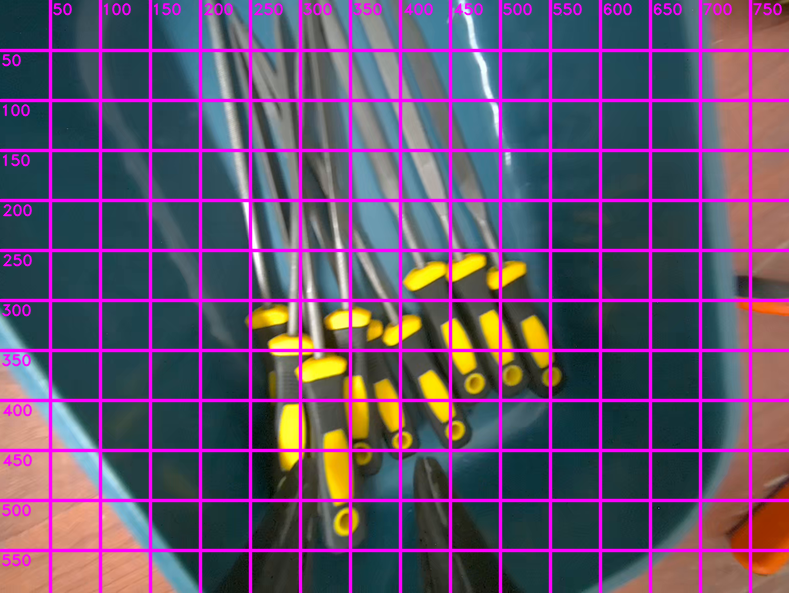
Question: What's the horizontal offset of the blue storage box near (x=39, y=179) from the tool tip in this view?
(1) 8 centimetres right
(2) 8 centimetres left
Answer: (2) 8 centimetres left

